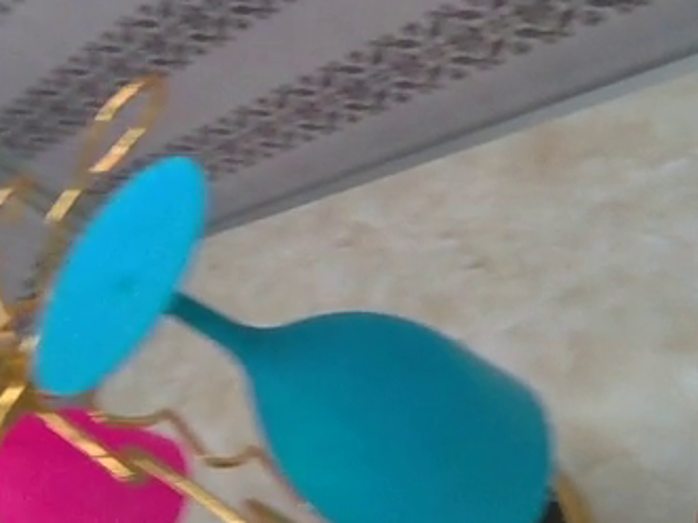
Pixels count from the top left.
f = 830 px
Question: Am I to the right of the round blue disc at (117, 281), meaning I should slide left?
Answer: yes

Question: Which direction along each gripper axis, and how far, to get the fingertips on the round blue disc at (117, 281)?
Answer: left by 6.5 centimeters, down by 6.0 centimeters, forward by 13.7 centimeters

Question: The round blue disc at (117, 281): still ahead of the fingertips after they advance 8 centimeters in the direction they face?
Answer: yes

